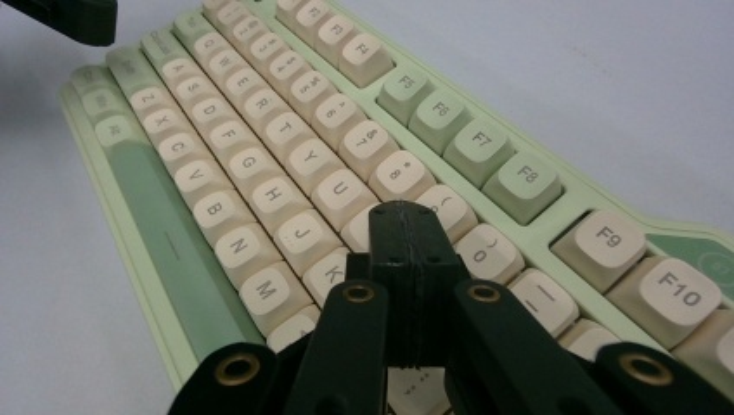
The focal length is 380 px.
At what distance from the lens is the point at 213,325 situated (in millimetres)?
111

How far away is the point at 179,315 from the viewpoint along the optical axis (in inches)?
4.57

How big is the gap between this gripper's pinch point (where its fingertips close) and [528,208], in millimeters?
41

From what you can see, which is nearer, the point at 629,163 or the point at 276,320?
the point at 276,320

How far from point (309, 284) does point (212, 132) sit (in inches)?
3.08

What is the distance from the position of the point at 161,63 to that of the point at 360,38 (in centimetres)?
9.9

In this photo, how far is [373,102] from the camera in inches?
5.92

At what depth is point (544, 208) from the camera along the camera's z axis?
4.59 inches

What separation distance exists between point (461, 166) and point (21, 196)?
0.209 m

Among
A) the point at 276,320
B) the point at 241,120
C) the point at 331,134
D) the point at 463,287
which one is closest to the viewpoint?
the point at 463,287

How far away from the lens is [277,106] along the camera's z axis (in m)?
0.152

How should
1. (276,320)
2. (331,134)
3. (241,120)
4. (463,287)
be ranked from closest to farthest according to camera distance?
(463,287) < (276,320) < (331,134) < (241,120)

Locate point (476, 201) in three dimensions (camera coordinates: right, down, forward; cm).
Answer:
(3.6, -0.2, 12.1)

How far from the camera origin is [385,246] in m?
0.081

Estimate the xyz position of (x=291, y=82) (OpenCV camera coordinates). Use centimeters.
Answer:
(-3.1, -5.3, 15.8)

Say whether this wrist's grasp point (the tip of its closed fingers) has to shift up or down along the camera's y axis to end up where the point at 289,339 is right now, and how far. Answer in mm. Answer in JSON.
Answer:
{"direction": "down", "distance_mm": 28}

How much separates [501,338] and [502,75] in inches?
6.63

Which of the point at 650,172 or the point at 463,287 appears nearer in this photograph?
the point at 463,287

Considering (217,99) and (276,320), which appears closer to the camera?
(276,320)

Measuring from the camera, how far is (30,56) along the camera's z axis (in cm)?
24.7

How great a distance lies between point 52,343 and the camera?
0.142 m

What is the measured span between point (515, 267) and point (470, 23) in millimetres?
170

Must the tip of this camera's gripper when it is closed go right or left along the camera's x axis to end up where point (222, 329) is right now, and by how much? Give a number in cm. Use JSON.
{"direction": "left", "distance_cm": 5.1}

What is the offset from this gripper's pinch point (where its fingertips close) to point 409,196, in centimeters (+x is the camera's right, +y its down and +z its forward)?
(0.5, -1.2, 0.8)

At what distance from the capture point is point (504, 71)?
0.634ft

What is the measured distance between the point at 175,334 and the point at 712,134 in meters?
0.223

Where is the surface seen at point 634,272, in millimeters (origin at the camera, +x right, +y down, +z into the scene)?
(71, 17, 99)
